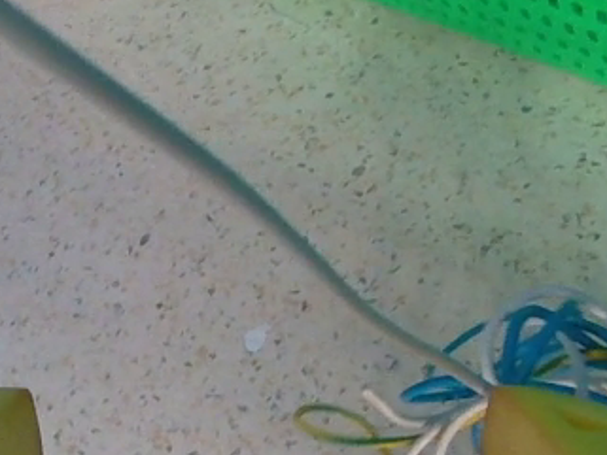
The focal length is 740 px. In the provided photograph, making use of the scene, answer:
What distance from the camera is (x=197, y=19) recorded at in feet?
1.10

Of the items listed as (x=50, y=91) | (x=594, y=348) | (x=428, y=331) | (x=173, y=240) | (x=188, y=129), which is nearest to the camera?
(x=594, y=348)

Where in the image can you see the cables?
(549, 372)

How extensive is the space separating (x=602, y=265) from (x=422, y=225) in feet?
0.18

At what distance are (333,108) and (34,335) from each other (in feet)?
0.47

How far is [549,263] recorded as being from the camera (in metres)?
0.24

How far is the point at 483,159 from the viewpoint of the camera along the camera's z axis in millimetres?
259

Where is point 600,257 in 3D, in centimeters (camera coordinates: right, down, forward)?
(8.9, 0.9, 23.2)

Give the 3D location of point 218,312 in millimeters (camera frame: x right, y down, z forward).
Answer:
(-30, 29, 259)

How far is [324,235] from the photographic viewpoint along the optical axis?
10.32 inches

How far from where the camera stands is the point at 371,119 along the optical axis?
0.28 m

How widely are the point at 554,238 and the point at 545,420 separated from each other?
0.17 metres

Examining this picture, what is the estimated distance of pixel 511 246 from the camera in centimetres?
24.2

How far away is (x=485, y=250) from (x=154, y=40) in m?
0.18

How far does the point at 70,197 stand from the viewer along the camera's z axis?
0.992ft

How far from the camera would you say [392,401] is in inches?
9.01

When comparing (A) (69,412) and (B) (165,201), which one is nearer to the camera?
(A) (69,412)

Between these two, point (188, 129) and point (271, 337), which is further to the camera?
point (188, 129)
